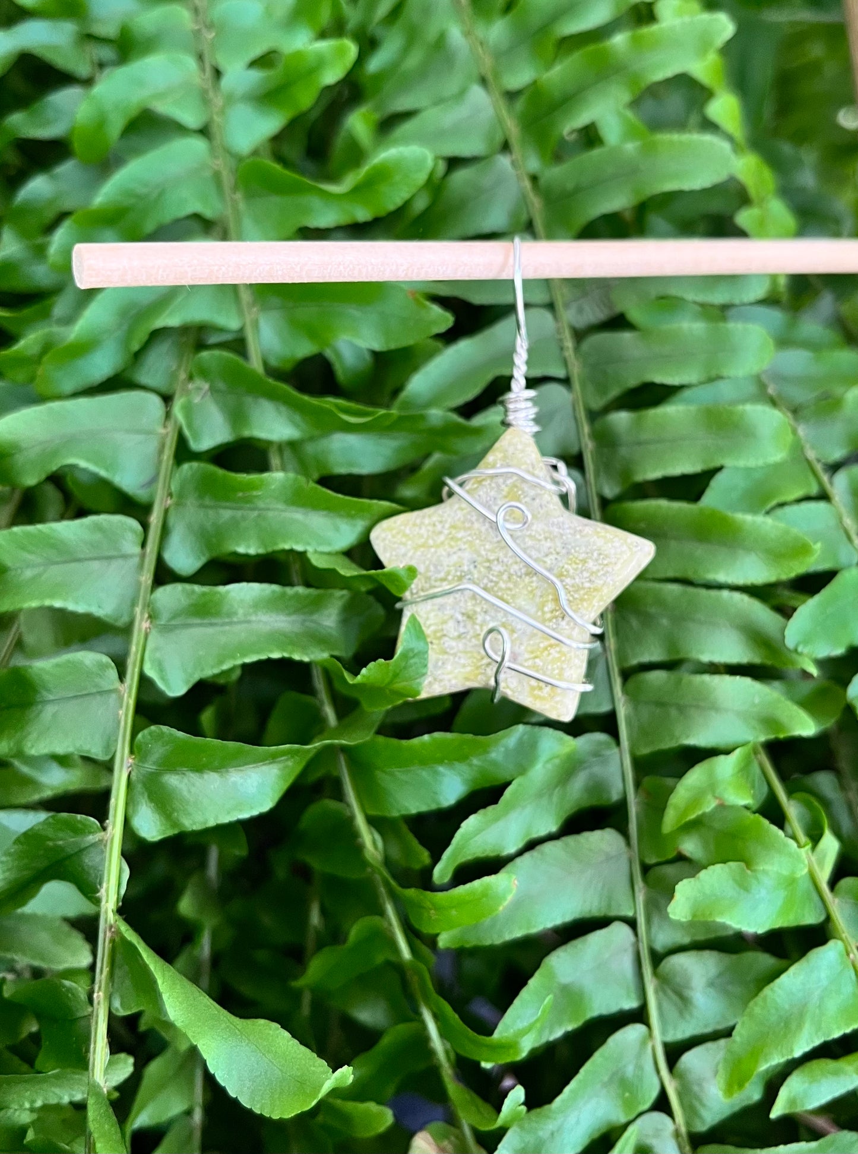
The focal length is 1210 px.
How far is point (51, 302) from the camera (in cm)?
14.0
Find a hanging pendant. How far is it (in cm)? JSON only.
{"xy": [512, 566], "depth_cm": 13.2}
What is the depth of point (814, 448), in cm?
14.2
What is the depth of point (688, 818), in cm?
12.5
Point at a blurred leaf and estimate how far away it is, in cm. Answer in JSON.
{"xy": [259, 515], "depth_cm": 13.0}
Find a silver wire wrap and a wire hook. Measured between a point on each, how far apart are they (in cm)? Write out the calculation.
Silver wire wrap: pixel (517, 517), depth ≈ 13.3 cm
Wire hook: pixel (519, 359), depth ≈ 13.6 cm
Gap across the image ≈ 1.8 cm
Depth gap = 13.6 − 13.3 = 0.3 cm
Total distance = √(gap across the image² + depth gap²) = √(1.8² + 0.3²) = 1.8 cm
